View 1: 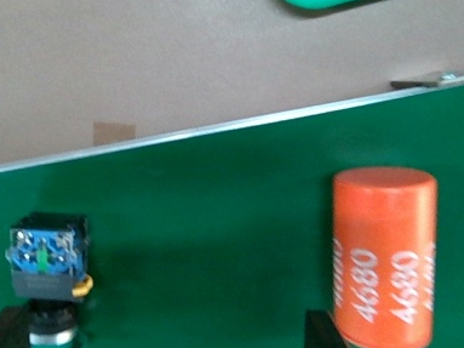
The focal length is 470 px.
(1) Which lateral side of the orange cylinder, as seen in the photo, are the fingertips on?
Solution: Left
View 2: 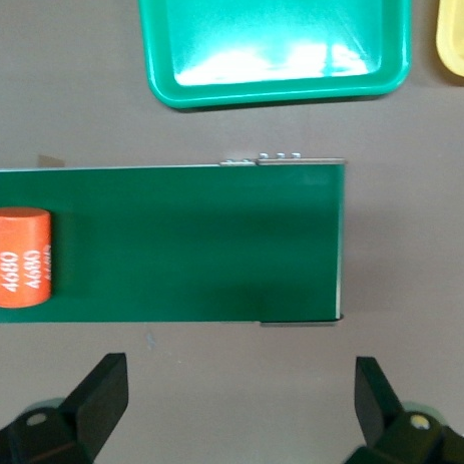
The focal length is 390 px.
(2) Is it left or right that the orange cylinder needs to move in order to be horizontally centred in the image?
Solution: Right
